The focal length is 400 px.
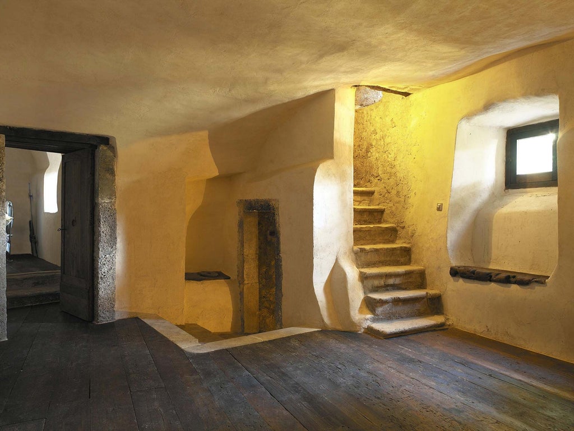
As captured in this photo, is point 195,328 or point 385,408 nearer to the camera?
point 385,408

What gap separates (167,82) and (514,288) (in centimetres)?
329

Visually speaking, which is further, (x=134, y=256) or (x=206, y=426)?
(x=134, y=256)

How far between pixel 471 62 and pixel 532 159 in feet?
3.85

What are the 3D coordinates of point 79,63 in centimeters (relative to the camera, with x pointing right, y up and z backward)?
(-147, 107, -281)

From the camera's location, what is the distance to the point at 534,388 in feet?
8.04

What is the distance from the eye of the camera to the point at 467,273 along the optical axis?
3.59 metres

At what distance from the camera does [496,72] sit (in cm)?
335

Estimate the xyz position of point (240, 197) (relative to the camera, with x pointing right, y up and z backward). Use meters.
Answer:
(-0.64, 0.25, -5.51)

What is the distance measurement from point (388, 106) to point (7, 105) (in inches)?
149

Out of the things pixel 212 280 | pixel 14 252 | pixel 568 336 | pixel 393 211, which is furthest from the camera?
pixel 14 252

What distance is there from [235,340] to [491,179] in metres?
2.89

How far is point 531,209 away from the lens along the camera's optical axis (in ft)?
11.3

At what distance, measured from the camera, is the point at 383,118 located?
4.77 metres

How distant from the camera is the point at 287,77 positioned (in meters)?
3.39

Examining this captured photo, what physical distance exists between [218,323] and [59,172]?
3617 millimetres

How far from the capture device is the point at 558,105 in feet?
10.7

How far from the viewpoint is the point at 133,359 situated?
9.80 ft

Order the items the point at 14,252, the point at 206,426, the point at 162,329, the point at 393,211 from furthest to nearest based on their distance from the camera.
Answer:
the point at 14,252 → the point at 393,211 → the point at 162,329 → the point at 206,426

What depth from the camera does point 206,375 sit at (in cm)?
264

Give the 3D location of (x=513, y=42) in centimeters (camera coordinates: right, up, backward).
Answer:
(159, 121, -279)

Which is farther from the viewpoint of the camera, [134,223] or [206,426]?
[134,223]

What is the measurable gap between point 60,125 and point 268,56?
215cm
